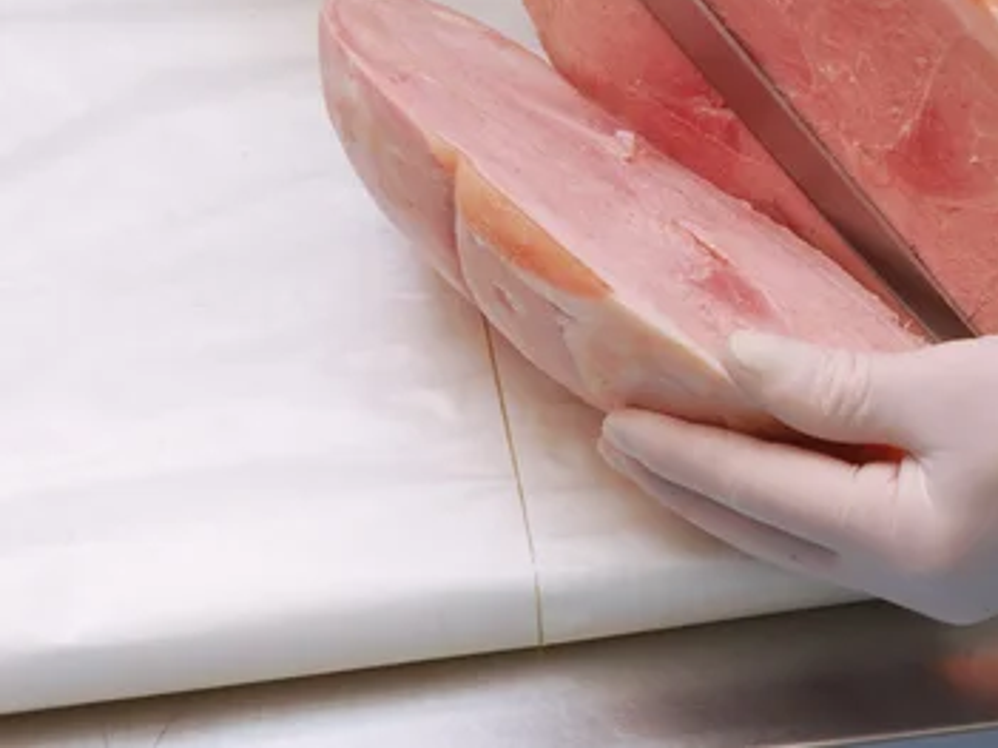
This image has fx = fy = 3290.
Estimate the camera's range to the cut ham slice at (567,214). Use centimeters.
Approximately 90.6 centimeters.
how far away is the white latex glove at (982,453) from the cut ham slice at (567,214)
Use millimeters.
Around 136 millimeters, point to point.
